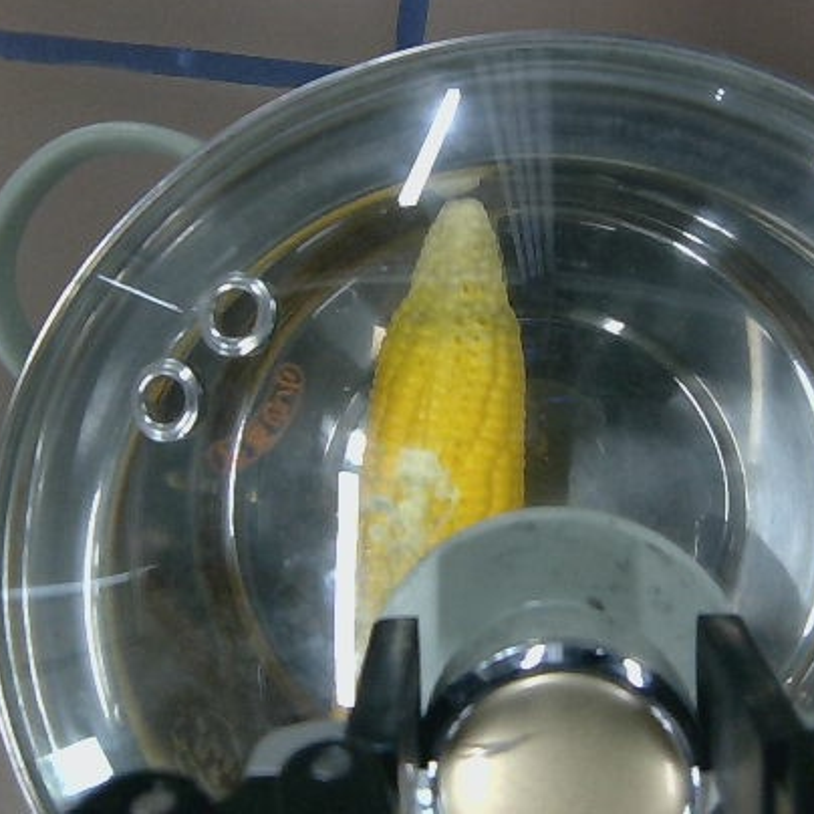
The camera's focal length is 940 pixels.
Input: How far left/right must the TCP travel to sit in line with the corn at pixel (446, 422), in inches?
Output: left 0.9 in
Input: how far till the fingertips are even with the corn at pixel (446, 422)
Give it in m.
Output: 0.085 m
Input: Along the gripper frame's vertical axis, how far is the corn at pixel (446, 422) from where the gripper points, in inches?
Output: up 1.0 in
